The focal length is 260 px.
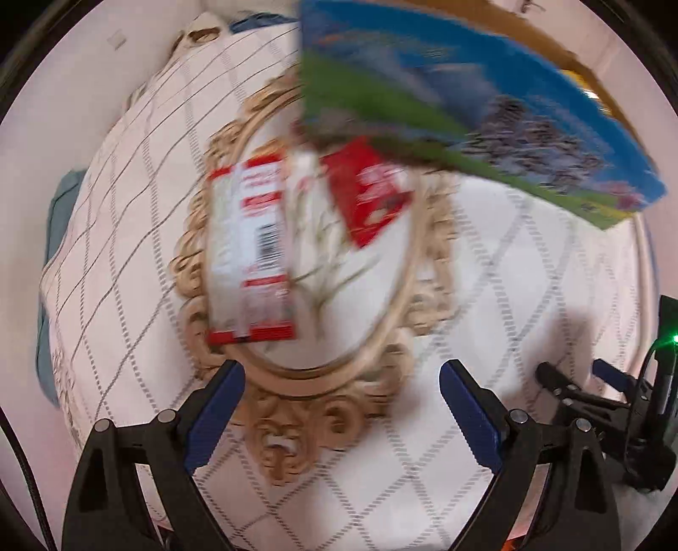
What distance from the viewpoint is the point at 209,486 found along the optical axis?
0.480ft

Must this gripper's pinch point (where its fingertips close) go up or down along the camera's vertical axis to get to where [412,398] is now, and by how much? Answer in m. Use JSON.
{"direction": "down", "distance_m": 0.039}

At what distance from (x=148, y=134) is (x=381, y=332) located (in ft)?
1.042

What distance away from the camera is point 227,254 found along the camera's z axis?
0.555 ft

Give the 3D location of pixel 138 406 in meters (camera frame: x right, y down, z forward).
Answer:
(-0.169, 0.099, 0.150)

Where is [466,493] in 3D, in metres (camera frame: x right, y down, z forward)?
(0.102, 0.166, 0.142)

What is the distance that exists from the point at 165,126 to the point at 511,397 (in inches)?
16.17

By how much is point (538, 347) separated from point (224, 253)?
243 millimetres

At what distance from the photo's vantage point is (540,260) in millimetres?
161

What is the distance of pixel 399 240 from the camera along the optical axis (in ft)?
0.560

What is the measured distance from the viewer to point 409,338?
0.164m

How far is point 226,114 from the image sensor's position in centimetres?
18.6

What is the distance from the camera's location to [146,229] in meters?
0.175

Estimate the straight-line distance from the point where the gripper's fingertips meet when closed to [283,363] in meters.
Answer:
0.050

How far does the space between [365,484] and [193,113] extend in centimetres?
36.7

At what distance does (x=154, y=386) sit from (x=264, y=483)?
114 mm

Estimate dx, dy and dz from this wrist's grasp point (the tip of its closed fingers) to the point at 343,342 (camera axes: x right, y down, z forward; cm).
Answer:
(0.2, 0.0, 3.2)

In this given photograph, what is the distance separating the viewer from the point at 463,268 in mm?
166

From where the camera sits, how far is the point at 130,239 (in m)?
0.174

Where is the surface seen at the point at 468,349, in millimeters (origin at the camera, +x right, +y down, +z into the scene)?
(87, 42, 160)

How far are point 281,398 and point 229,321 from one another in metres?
0.062

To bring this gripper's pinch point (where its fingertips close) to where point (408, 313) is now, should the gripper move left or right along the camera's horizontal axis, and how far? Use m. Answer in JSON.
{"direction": "right", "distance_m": 0.044}
